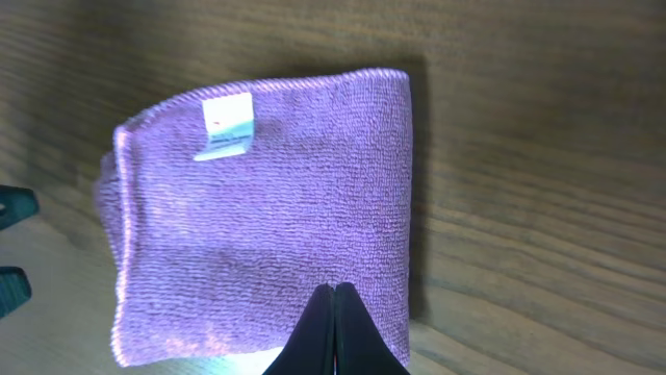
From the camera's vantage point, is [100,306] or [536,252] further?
[100,306]

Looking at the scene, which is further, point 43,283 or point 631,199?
point 43,283

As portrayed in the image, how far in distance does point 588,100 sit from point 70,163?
29.0 centimetres

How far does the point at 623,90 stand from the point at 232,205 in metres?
0.17

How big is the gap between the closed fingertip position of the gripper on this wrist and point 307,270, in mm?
57

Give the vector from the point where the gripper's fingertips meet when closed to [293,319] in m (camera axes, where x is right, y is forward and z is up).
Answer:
(-0.016, 0.053, -0.024)

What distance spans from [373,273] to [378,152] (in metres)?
0.05

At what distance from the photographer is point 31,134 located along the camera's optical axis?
8.85 inches

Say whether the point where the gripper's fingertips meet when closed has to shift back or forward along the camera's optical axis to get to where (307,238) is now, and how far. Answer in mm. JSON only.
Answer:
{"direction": "forward", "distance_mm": 56}

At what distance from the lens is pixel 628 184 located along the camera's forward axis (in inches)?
5.55

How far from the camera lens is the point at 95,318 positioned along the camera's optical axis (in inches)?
8.72

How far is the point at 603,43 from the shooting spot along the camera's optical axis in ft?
0.46

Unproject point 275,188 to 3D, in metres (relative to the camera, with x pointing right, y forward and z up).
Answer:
(-0.024, 0.152, -0.001)

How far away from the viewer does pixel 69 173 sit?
21.9cm

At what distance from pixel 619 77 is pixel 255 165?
15.9cm

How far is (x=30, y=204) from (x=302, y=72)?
0.586ft

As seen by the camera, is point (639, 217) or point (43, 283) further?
point (43, 283)

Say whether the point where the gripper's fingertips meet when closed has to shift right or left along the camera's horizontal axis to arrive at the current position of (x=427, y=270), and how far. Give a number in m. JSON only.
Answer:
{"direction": "right", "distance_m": 0.048}

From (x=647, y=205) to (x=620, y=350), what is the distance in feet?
0.21

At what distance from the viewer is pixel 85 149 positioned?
21.4 cm

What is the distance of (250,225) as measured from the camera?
15.5cm

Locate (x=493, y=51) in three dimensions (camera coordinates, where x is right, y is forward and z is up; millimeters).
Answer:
(74, 151, 60)

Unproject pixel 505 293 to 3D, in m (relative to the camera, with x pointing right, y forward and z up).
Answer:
(0.082, 0.156, -0.050)

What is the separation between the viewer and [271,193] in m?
0.15

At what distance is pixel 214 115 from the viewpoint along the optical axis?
0.15 m
